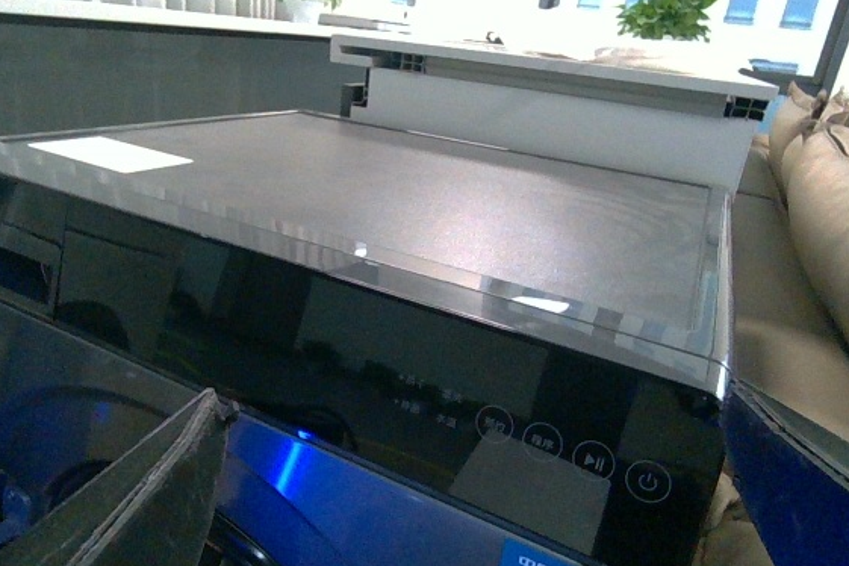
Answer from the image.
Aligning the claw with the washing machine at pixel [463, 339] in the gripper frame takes 17 mm to the right and 104 mm down.
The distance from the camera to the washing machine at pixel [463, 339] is 286 mm.
